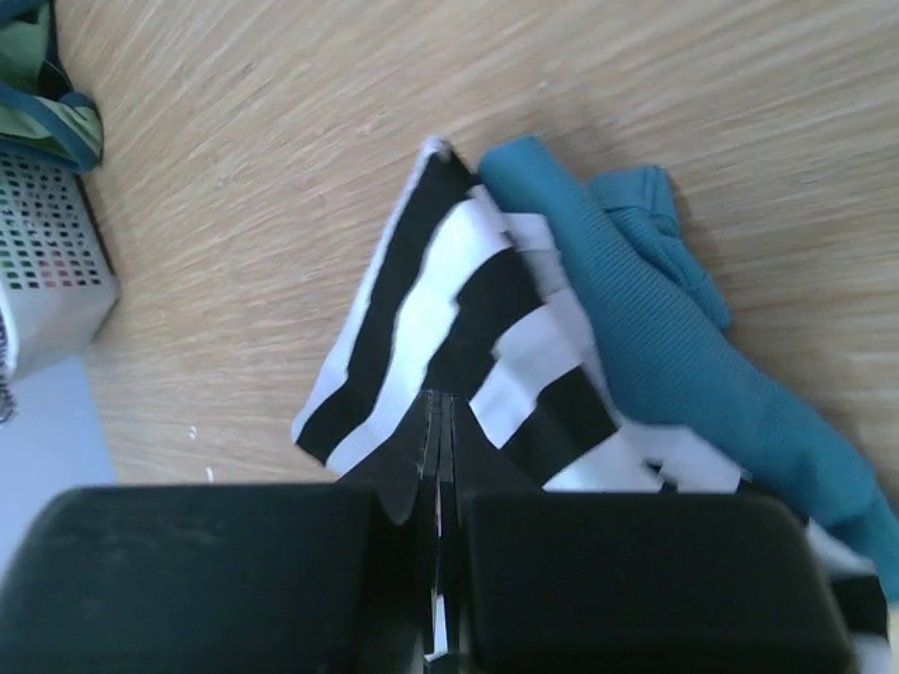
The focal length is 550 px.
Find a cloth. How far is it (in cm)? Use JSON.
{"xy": [676, 372], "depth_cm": 15.7}
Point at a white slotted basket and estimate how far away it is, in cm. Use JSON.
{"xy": [58, 281], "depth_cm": 51.2}
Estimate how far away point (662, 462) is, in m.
0.156
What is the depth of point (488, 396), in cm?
17.1
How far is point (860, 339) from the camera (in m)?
0.156
